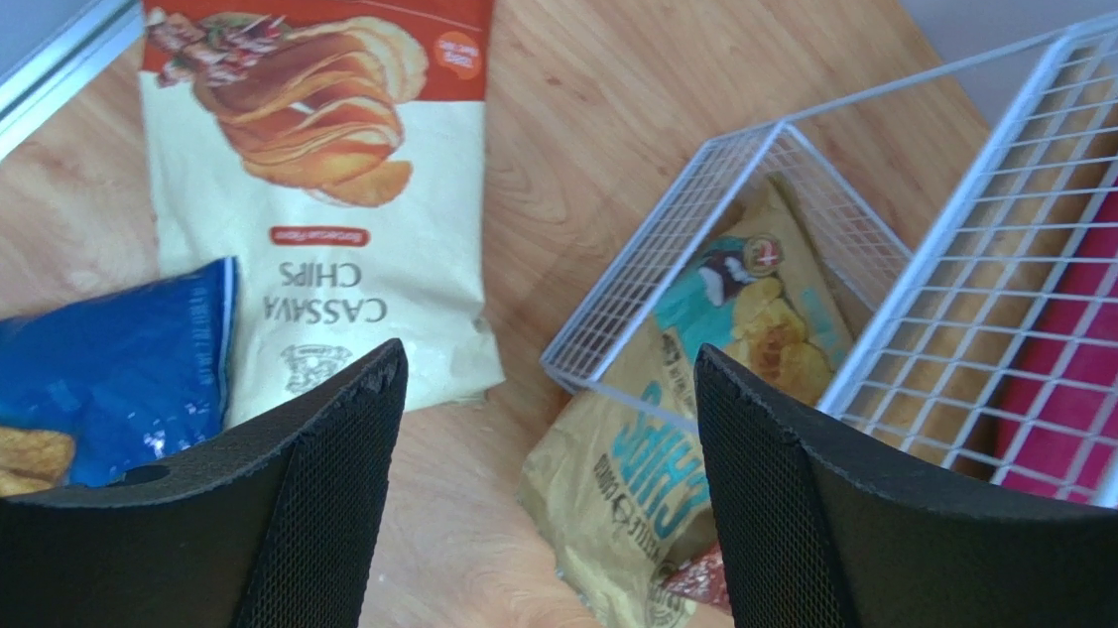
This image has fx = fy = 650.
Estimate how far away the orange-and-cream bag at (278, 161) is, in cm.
31.7
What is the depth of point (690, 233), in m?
0.376
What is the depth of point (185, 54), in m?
0.297
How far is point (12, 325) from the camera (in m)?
0.290
